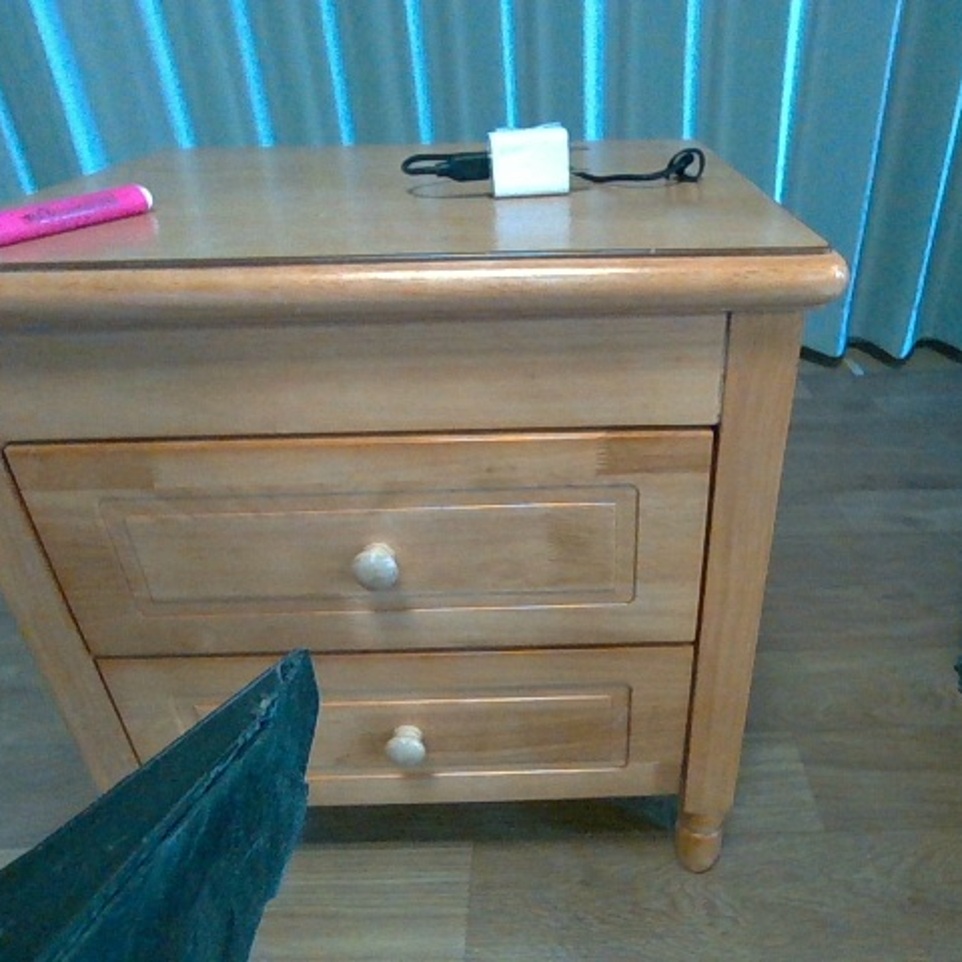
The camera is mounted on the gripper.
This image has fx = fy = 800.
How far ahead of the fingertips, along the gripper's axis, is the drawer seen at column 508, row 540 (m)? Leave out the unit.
0.297
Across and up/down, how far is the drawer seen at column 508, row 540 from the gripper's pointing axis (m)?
left: 0.041 and down: 0.178
